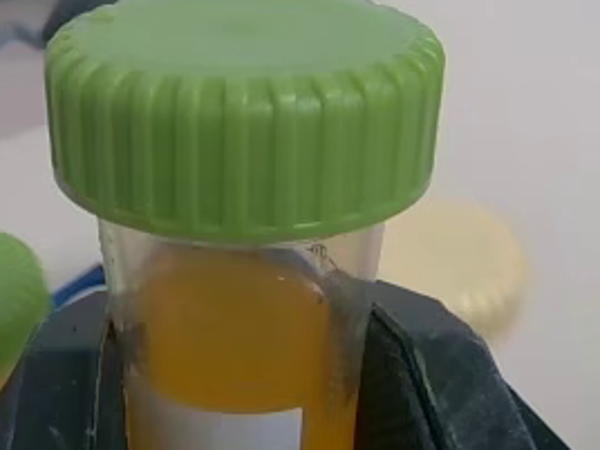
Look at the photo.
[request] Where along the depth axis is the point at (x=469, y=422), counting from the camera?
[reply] 7.1 centimeters
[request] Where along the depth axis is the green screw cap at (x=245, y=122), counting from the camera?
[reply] 6.4 centimeters
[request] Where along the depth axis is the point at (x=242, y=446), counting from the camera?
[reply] 8.1 centimeters
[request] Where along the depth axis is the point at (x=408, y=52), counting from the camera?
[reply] 7.3 centimeters
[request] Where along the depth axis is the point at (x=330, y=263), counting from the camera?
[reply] 7.5 centimeters
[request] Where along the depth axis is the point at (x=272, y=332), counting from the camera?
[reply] 7.7 centimeters
